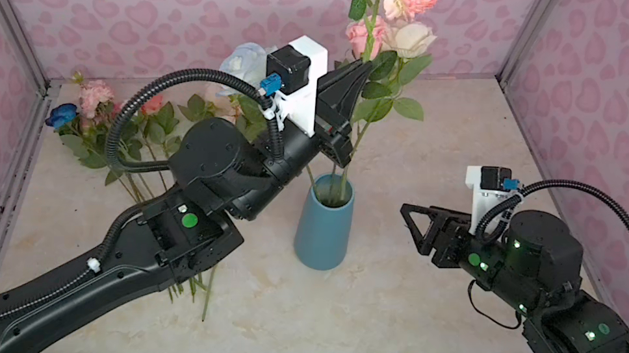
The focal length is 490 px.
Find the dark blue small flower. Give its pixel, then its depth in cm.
(64, 115), 107.0 cm
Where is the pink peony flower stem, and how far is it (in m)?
(94, 93), 1.046 m
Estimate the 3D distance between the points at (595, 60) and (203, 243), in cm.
92.5
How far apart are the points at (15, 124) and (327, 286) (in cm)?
81.1
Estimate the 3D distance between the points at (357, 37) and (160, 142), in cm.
57.4
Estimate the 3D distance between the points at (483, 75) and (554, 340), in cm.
88.0
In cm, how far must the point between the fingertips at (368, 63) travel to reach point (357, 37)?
16.3
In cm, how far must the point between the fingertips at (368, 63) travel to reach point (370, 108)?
22.5
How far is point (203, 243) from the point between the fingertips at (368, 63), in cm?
25.0
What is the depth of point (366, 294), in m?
0.89
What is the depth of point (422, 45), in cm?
66.6
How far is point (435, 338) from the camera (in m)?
0.84
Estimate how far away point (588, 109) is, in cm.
98.4
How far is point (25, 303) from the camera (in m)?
0.42
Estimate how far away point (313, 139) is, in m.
0.48
